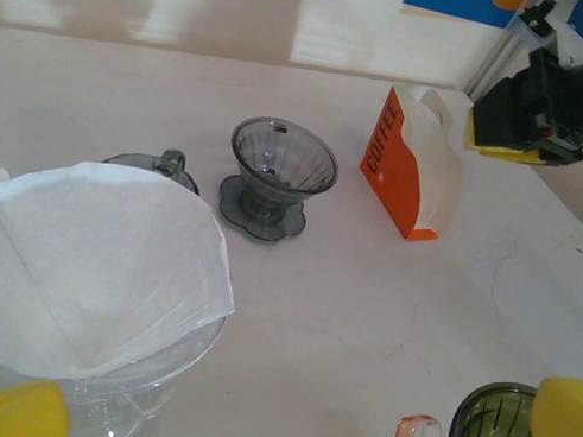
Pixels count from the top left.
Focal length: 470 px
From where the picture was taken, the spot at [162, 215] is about 8.6 in away.
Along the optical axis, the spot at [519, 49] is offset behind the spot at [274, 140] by 15.4 in.
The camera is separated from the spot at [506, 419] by 9.4 in.
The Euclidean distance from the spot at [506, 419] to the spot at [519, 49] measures 32.3 in.
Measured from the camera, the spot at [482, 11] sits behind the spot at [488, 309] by 12.1 in.
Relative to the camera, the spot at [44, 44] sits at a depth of 21.9 in.
